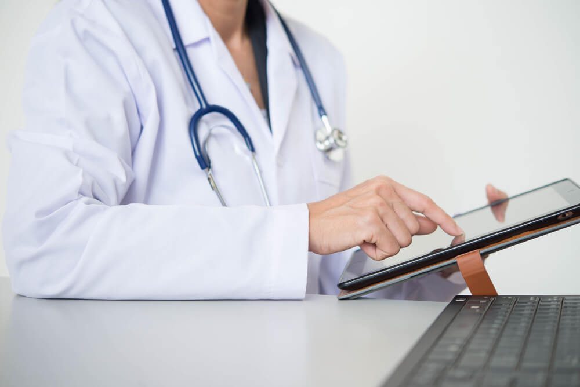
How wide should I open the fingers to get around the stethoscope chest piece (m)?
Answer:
0.050
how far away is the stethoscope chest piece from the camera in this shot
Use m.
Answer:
1.011
